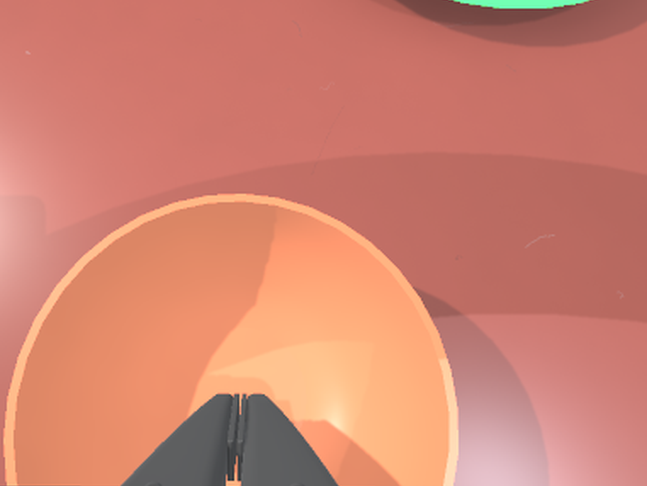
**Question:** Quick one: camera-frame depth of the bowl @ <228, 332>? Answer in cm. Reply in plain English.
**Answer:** The bowl @ <228, 332> sits about 20.9 cm away.

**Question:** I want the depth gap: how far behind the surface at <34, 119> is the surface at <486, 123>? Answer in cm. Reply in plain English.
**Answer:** 3.6 cm behind.

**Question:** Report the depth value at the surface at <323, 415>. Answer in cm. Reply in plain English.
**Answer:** Roughly 20.5 cm.

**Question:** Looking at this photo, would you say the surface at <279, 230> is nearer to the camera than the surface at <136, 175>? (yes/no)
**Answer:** yes

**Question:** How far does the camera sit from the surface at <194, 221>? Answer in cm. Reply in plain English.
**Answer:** Maybe 17.9 cm.

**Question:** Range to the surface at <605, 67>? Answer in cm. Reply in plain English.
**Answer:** That's 28.0 cm.

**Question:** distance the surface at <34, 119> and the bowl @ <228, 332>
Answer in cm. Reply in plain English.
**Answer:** Roughly 14.8 cm in a straight line.

